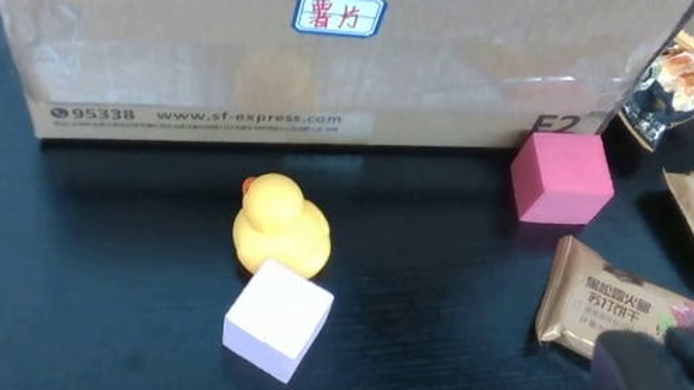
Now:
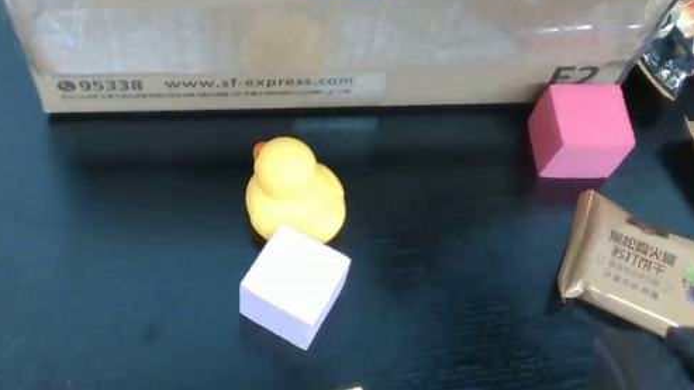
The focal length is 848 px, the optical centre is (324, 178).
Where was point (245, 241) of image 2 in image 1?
[231, 274]
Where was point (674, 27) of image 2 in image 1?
[655, 81]
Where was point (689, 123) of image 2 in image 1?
[666, 174]
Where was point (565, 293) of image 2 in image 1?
[541, 336]
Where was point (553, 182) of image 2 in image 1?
[534, 226]
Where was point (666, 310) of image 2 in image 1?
hidden
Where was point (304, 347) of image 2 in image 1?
[285, 380]
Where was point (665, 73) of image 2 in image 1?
[645, 125]
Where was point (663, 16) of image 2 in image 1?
[644, 70]
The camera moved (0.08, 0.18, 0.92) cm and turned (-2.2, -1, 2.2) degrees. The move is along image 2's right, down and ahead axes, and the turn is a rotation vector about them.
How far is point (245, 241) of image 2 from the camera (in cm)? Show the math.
Match in image 1: (231, 274)
Lens distortion: small
With the camera's turn undone = (231, 274) rotated by (2.2, 1, -2.2) degrees = (249, 244)
Parallax in x = 249 − 245 = 4 px, too small to triangulate
Estimated depth ≈ 42.0 cm
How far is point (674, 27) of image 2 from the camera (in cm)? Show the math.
Match in image 1: (655, 81)
Lens distortion: small
With the camera's turn undone = (655, 81) rotated by (2.2, 1, -2.2) degrees = (669, 34)
Parallax in y = 34 − 27 = 7 px, too small to triangulate
Estimated depth ≈ 48.5 cm
